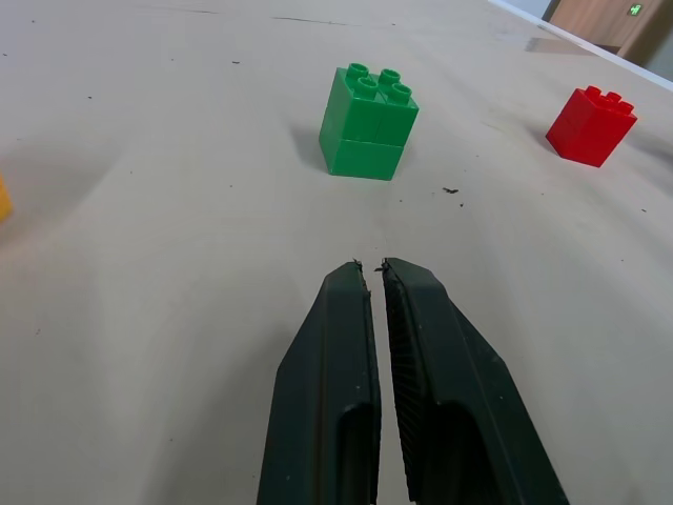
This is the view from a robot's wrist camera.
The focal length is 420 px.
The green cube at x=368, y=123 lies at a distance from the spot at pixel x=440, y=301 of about 12 cm.
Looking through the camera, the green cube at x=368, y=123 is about 18 cm away.
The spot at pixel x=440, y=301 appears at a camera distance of 8 cm.
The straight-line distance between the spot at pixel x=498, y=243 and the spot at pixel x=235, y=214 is 12 cm.
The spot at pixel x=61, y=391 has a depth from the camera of 10 cm.
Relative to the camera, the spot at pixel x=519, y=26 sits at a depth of 61 cm.
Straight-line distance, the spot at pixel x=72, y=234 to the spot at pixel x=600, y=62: 68 cm.
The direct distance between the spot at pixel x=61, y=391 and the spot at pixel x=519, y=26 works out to 72 cm.
